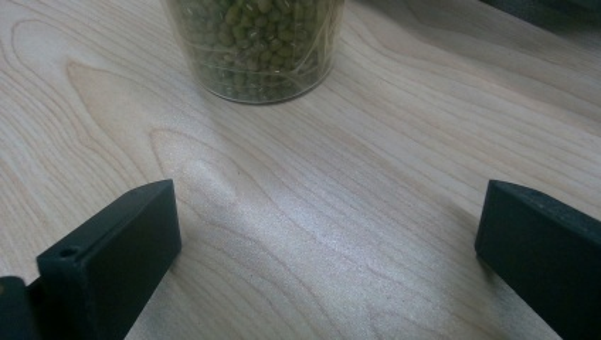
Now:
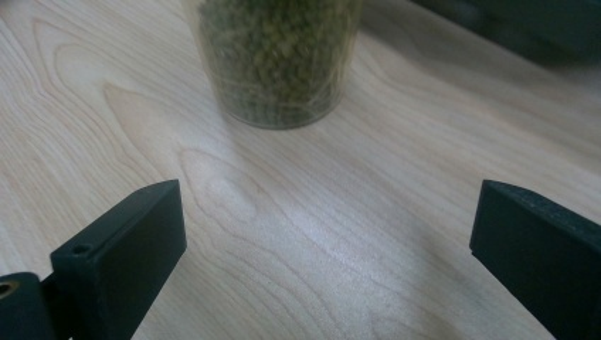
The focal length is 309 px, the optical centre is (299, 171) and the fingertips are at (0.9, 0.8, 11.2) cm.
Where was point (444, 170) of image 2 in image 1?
[447, 145]
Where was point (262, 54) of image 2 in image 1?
[235, 9]
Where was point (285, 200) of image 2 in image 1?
[269, 182]
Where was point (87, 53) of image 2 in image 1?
[49, 29]
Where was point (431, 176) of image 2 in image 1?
[433, 151]
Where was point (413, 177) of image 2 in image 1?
[413, 153]
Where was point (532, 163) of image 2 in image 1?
[545, 135]
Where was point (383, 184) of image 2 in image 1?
[380, 162]
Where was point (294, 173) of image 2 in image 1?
[279, 152]
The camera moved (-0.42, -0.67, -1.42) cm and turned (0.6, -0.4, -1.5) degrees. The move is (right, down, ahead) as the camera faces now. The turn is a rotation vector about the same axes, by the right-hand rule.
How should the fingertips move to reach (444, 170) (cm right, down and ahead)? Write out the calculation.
In image 1: (447, 145)
Lens distortion: small
Corrected for the turn = (447, 145) rotated by (-0.6, 0.4, 1.5) degrees = (450, 152)
Parallax in y = 152 - 170 = -18 px
Pixels from centre = 152 - 171 = -19 px
Depth = (focal length * move down - pixels from centre * move ahead) / parallax = (309 * (-0.67) - (-19) * (-1.42)) / (-18) = (-207.03 - 26.98) / (-18) = -234.01 / (-18) = 13.0 cm
Right of the camera = (x - centre x) * depth / focal length = (444 - 299) * 13.0 / 309 = 6.1 cm
Down from the camera = (y - centre y) * depth / focal length = (170 - 171) * 13.0 / 309 = 0.0 cm
From the fingertips = (right, down, depth) - fingertips = (6.1, 0.0, 13.0) - (0.9, 0.8, 11.2) = (5.2, -0.8, 1.8) cm
Is that point where the fingertips would close? no
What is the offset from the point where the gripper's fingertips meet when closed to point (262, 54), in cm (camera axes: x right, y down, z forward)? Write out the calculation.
In image 1: (235, 9)
Lens distortion: small
Corrected for the turn = (235, 9) rotated by (-0.6, 0.4, 1.5) degrees = (242, 12)
Parallax in y = 12 - 54 = -42 px
Pixels from centre = 12 - 171 = -159 px
Depth = (focal length * move down - pixels from centre * move ahead) / parallax = (309 * (-0.67) - (-159) * (-1.42)) / (-42) = (-207.03 - 225.78) / (-42) = -432.81 / (-42) = 10.3 cm
Right of the camera = (x - centre x) * depth / focal length = (262 - 299) * 10.3 / 309 = -1.2 cm
Down from the camera = (y - centre y) * depth / focal length = (54 - 171) * 10.3 / 309 = -3.9 cm
From the fingertips = (right, down, depth) - fingertips = (-1.2, -3.9, 10.3) - (0.9, 0.8, 11.2) = (-2.1, -4.7, -0.9) cm
Is that point where the fingertips would close? no
